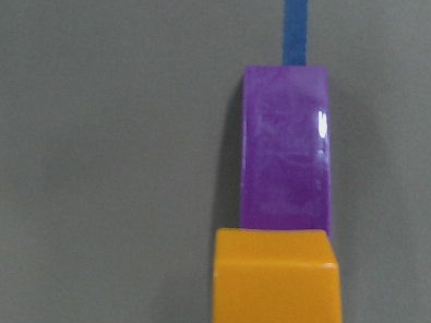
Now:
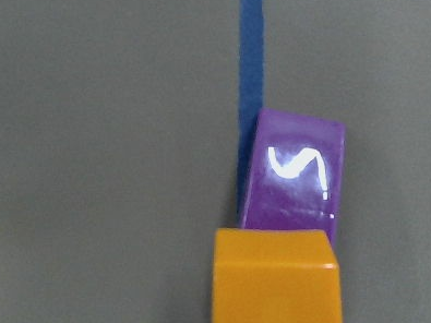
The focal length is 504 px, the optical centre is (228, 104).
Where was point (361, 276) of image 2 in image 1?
[398, 227]
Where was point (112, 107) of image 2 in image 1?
[161, 60]
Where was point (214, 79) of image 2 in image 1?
[259, 35]
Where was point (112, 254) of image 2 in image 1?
[158, 201]
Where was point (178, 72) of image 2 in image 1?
[224, 28]
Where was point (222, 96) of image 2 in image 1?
[266, 51]
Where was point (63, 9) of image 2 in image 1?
out of view
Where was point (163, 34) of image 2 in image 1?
out of view
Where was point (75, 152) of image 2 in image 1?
[125, 103]
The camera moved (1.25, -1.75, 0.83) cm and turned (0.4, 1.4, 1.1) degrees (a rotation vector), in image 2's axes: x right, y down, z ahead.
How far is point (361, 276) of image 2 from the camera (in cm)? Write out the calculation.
Same point in image 1: (398, 227)
Lens distortion: small
Without the rotation = (398, 227) rotated by (-0.4, -1.4, -1.1) degrees = (387, 227)
Shift in y = 227 − 276 = -49 px
Pixels from centre = 227 − 104 = 123 px
Depth = (focal length × move down − pixels from centre × move ahead) ÷ shift = (504 × (-1.75) − 123 × 0.83) ÷ (-49) = (-882 − 102.09) ÷ (-49) = -984.09 ÷ (-49) = 20.1 cm
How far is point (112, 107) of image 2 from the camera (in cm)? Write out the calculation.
Same point in image 1: (161, 60)
Lens distortion: small
Without the rotation = (161, 60) rotated by (-0.4, -1.4, -1.1) degrees = (148, 65)
Shift in y = 65 − 107 = -42 px
Pixels from centre = 65 − 104 = -39 px
Depth = (focal length × move down − pixels from centre × move ahead) ÷ shift = (504 × (-1.75) − (-39) × 0.83) ÷ (-42) = (-882 − (-32.37)) ÷ (-42) = -849.63 ÷ (-42) = 20.2 cm
